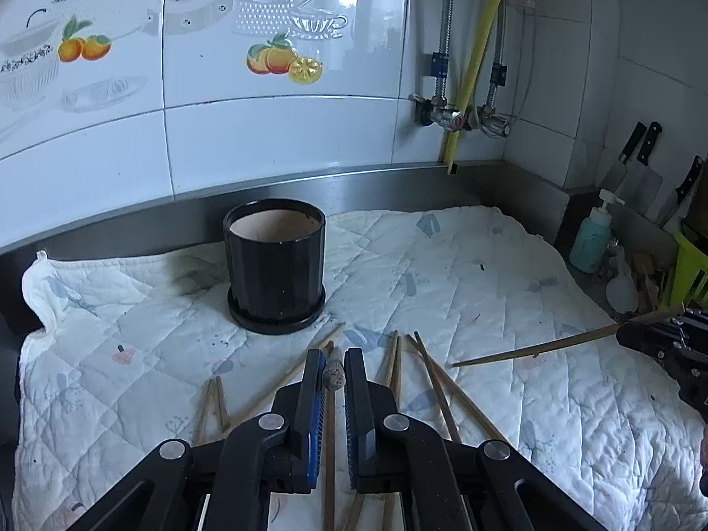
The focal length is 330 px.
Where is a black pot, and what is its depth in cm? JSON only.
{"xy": [273, 280], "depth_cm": 30.9}
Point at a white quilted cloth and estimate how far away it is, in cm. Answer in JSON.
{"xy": [600, 419], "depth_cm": 23.6}
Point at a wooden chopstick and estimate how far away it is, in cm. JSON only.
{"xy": [521, 353], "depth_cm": 32.2}
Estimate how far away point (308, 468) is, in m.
0.071
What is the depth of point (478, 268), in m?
0.465
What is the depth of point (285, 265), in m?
0.301
